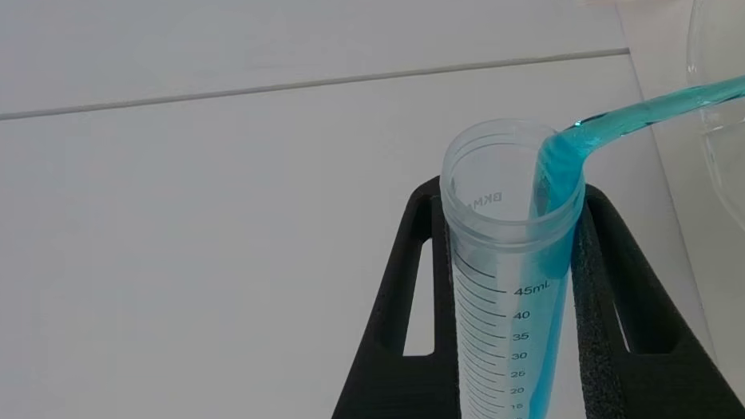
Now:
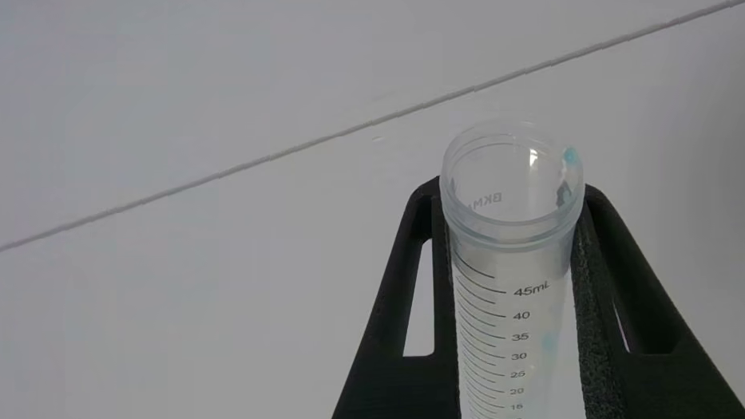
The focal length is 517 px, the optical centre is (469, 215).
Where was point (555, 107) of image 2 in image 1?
[426, 115]
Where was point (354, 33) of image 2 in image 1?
out of view
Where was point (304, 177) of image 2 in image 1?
[147, 135]
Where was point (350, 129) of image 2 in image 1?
[209, 94]
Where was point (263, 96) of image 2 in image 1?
[115, 37]
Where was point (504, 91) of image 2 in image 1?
[379, 89]
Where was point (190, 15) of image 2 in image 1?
out of view
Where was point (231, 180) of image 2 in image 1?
[57, 122]
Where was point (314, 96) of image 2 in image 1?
[175, 49]
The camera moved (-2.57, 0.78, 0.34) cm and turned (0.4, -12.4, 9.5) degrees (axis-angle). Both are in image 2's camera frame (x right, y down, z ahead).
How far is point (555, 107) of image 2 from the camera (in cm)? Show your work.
Match in image 1: (426, 115)
Lens distortion: small
With the camera's turn undone = (426, 115) rotated by (-0.4, 12.4, -9.5) degrees = (522, 118)
Disparity in x = 522 − 555 = -33 px
Pixels from centre = 522 − 469 = 53 px
Depth = (focal length × move right − pixels from centre × move ahead) / disparity = (517 × (-2.57) − 53 × 0.34) / (-33) = (-1328.69 − 18.02) / (-33) = -1346.71 / (-33) = 40.8 cm
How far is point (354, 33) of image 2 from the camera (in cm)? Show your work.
Match in image 1: out of view, so can't triangulate
Estimated depth ≈ 46.9 cm
